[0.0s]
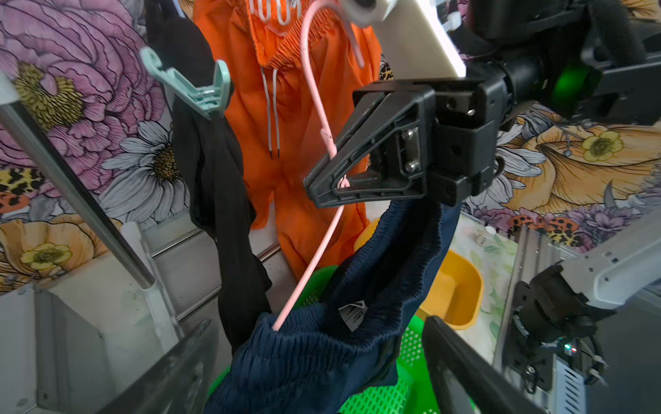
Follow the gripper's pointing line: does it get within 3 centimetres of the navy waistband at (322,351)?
No
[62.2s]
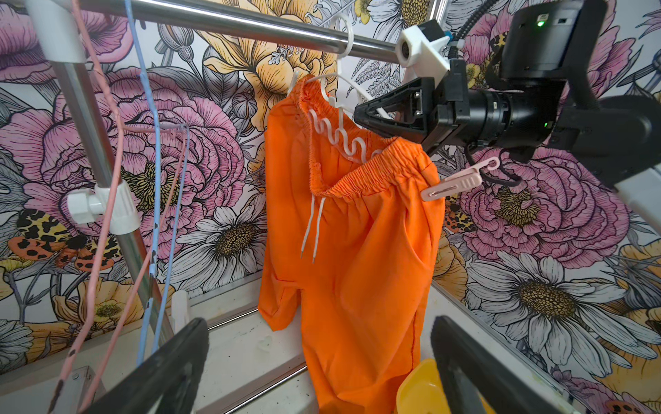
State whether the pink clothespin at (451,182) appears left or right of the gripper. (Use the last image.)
right
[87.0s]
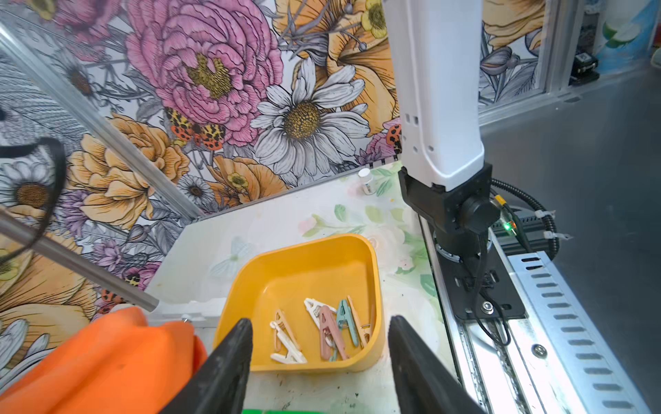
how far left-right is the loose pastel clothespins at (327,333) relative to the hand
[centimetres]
right by 0.6
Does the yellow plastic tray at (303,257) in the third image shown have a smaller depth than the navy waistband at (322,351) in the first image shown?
No
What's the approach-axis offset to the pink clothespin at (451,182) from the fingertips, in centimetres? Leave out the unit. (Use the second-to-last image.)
15.2
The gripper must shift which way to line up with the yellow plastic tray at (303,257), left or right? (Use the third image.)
left
